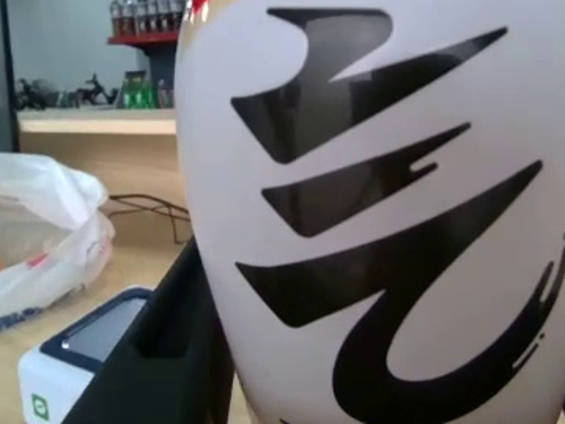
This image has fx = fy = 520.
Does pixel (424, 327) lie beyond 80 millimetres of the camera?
No
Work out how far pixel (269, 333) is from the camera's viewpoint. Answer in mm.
About 76 millimetres
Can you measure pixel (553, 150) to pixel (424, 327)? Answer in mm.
About 28 millimetres
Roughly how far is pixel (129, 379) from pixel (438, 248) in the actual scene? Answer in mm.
About 49 millimetres
